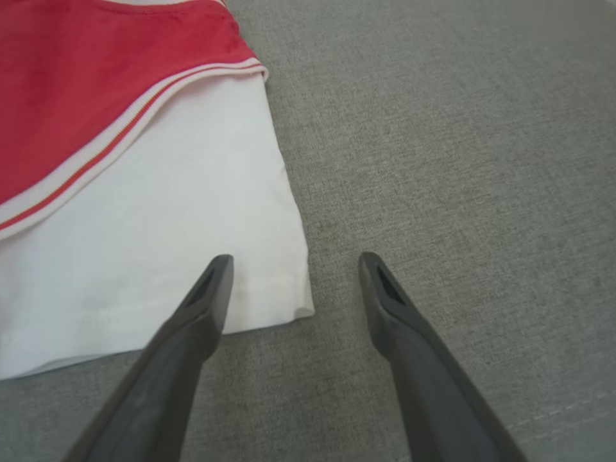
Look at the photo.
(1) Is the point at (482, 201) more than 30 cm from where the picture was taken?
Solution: No
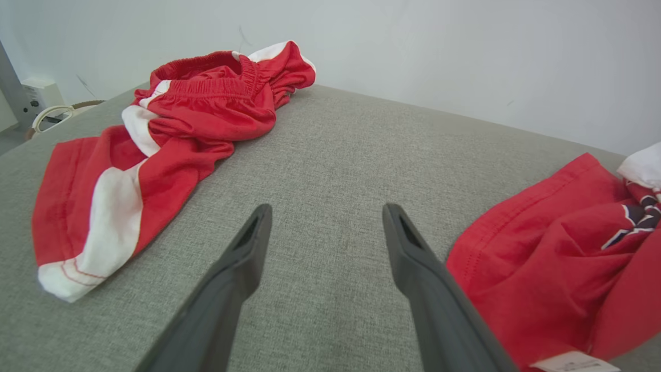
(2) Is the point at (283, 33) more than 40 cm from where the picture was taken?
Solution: Yes
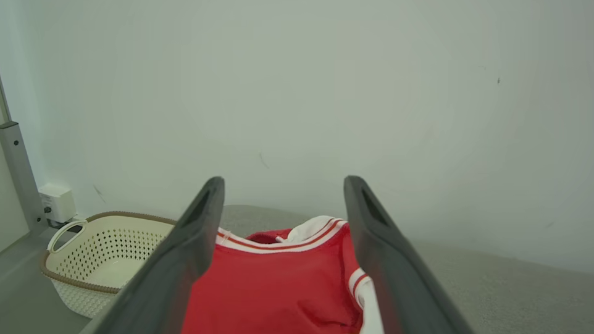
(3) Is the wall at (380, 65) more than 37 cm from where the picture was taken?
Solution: Yes
